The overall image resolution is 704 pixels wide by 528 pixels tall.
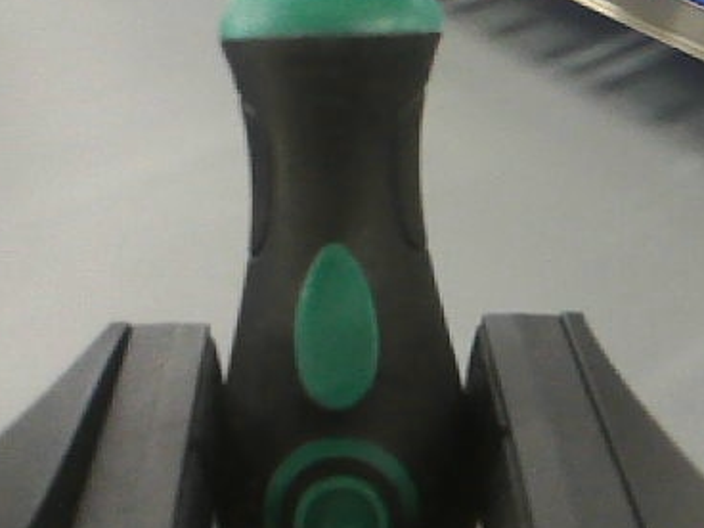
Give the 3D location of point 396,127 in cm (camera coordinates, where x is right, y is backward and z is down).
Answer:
(0.5, -10.7, -1.6)

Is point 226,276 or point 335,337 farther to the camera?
point 226,276

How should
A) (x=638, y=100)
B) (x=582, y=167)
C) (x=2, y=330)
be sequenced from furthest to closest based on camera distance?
(x=638, y=100) > (x=582, y=167) > (x=2, y=330)

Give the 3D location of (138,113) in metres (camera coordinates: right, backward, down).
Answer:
(-0.491, -2.149, -0.345)

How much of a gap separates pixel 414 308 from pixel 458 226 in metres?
1.76

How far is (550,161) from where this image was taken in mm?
2016

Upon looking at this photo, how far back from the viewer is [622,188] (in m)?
1.95

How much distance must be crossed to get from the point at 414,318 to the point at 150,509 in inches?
1.45

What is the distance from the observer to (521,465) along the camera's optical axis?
8.8cm

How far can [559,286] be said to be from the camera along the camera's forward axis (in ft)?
5.68

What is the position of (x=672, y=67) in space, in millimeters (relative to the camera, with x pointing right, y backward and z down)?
(794, -2308, -485)

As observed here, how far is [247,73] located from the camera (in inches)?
4.16

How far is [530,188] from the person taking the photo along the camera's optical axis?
1.95 meters

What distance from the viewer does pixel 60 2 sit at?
8.406ft

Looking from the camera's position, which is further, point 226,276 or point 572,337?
point 226,276

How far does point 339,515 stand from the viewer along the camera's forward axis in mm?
105

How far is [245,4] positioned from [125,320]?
1604mm

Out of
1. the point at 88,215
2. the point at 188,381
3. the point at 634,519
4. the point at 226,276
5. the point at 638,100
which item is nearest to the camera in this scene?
the point at 634,519

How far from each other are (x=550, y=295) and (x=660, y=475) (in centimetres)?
166.1

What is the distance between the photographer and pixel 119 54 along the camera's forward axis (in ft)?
7.71

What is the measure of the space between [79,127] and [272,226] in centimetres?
210.7

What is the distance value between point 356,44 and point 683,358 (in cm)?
160.7

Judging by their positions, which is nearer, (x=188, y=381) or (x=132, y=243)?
(x=188, y=381)
